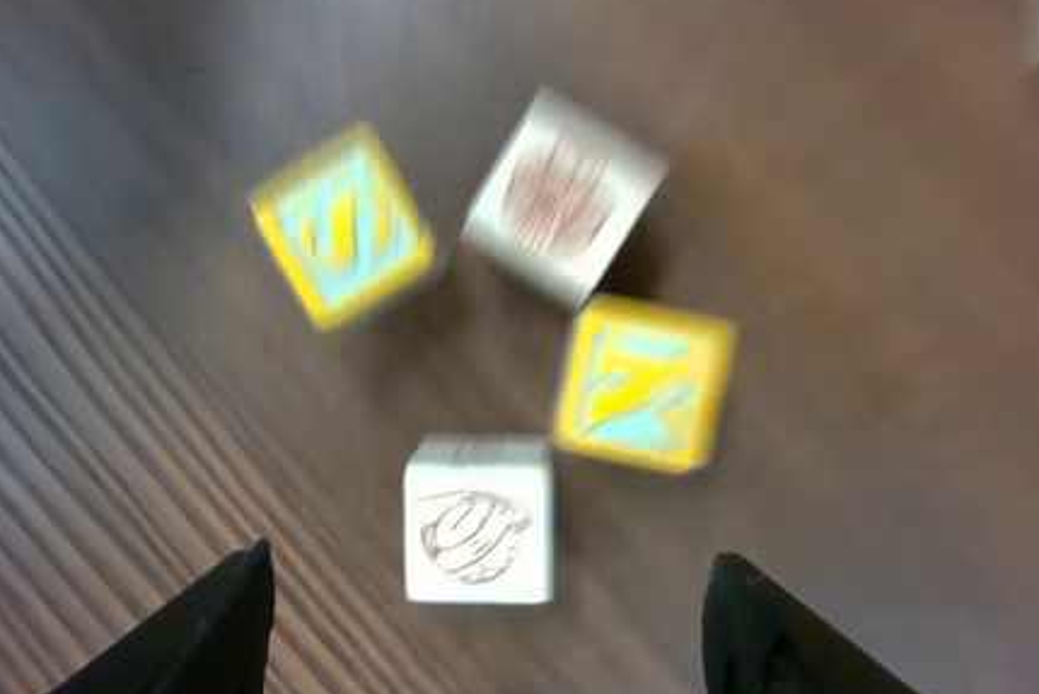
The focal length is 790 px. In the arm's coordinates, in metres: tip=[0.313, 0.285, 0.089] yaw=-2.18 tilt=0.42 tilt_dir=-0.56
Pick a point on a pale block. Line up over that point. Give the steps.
Pale block: at (477, 475)
Going straight down, the gripper lands at: (496, 467)
Gap right in the image ~ -0.005 m
Gap up in the image ~ -0.002 m
Image right, in the arm's axes = (cos(yaw), sin(yaw)) = (cos(-2.18), sin(-2.18)) = (-0.572, -0.820)
Image up, in the arm's axes = (-sin(yaw), cos(yaw)) = (0.820, -0.572)
Move = gap right * image right + gap up * image up = -0.005 * (-0.572, -0.820) + (-0.002) * (0.820, -0.572) = (0.001, 0.005) m
Target = tip + move = (0.313, 0.285) + (0.001, 0.005) = (0.314, 0.290) m
Distance to move = sqrt(0.001**2 + 0.005**2) = 0.005 m
Lined up to begin with (within 0.02 m)? 0.005 < 0.02, so yes
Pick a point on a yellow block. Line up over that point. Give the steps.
Yellow block: at (648, 361)
Going straight down, the gripper lands at: (496, 467)
Gap right in the image ~ 0.031 m
Gap up in the image ~ 0.023 m
Image right, in the arm's axes = (cos(yaw), sin(yaw)) = (cos(-2.18), sin(-2.18)) = (-0.572, -0.820)
Image up, in the arm's axes = (-sin(yaw), cos(yaw)) = (0.820, -0.572)
Move = gap right * image right + gap up * image up = 0.031 * (-0.572, -0.820) + 0.023 * (0.820, -0.572) = (0.001, -0.039) m
Target = tip + move = (0.313, 0.285) + (0.001, -0.039) = (0.314, 0.246) m
Distance to move = sqrt(0.001**2 + (-0.039)**2) = 0.039 m
Lined up to begin with (within 0.02 m)? 0.039 >= 0.02, so no
